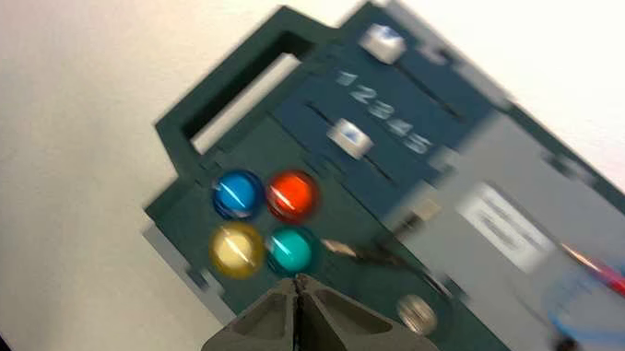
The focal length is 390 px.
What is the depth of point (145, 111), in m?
0.348
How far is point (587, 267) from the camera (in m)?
0.215
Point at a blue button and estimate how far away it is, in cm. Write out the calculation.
Pixel: (239, 193)
Endpoints: (213, 195), (264, 195)
Size in pixels = 264 - 213 = 51 px
True size ≈ 3.0 cm
Depth = focal length × true size / size in pixels = 390 × 3.0 / 51 = 22.9 cm
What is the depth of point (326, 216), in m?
0.233
